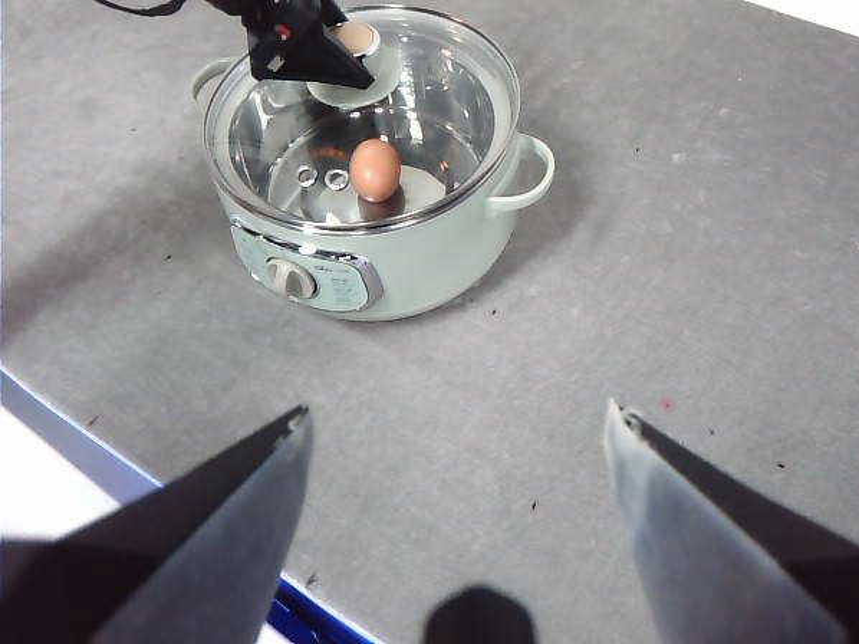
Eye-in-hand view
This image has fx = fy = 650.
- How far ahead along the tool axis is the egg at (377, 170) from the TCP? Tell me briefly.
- Looking down the gripper's axis, the fingertips are behind the egg at (377, 170) by 0.403 metres.
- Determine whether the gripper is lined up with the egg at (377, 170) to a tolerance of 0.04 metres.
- no
